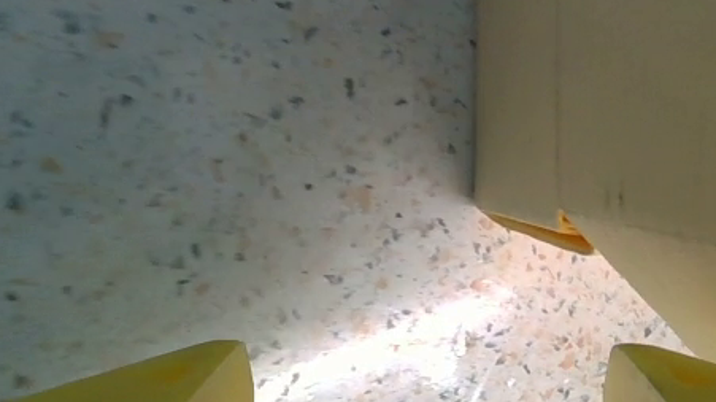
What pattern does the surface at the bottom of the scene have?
It is pale with scattered dark, grey and tan speckles.
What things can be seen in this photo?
A speckled surface, a pale boxy object with a bit of orange at its lower edge, and two yellowish gripper fingertips are in view.
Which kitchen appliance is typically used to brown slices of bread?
A toaster
wrist view, fingers at the box at (705, 5), up or down? Answer in a sentence.
In the camera picture, the vertical way to aim at the box at (705, 5) is up.
Tell me the sideways distance I'd have to cover to line up with the box at (705, 5). Answer in a sentence.
The horizontal offset in the image from the tool tip to the box at (705, 5) is 0.037 meters to the right.
Tell me how much farther the gripper must advance to line up with the box at (705, 5). Answer in a sentence.
To be level with the box at (705, 5), the gripper must still advance 0.016 meters.
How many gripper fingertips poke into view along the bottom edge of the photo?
Two
